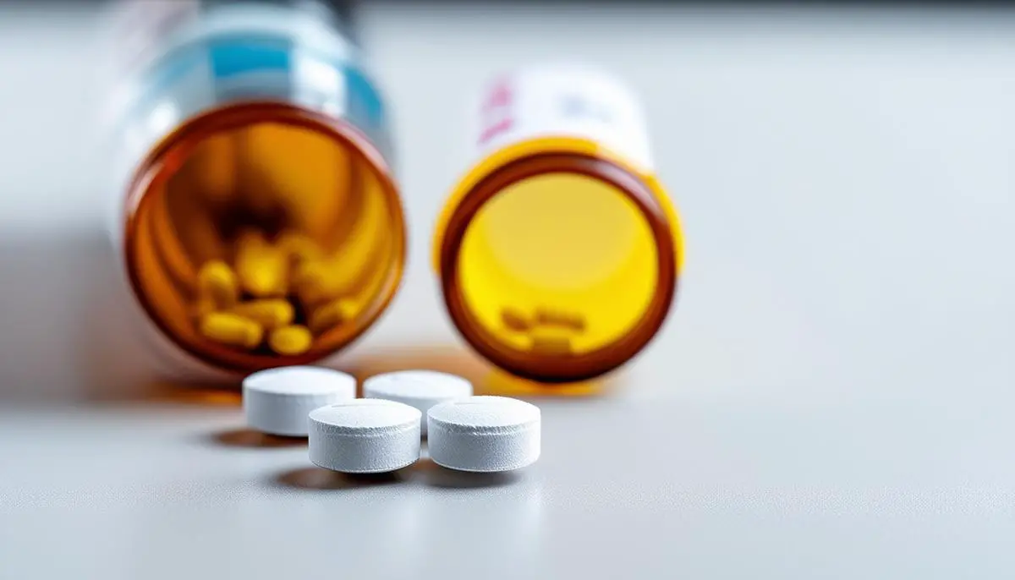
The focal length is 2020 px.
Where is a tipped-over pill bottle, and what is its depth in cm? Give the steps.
Position in the image: (558, 228)
Endpoints: (555, 380), (562, 64)
Apparent size = √((562 − 555)² + (380 − 64)²) = 316 px
Physical size ≈ 3.9 cm
Distance from the camera = focal length × physical size / apparent size = 2020 × 3.9 / 316 = 24.9 cm
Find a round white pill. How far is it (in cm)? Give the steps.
Position in the image: (293, 396)
Endpoints: (244, 410), (355, 380)
Apparent size = √((355 − 244)² + (410 − 380)²) = 115 px
Physical size ≈ 1.3 cm
Distance from the camera = focal length × physical size / apparent size = 2020 × 1.3 / 115 = 22.8 cm
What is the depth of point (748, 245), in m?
0.300
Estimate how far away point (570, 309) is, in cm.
25.2
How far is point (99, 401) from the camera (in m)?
0.235
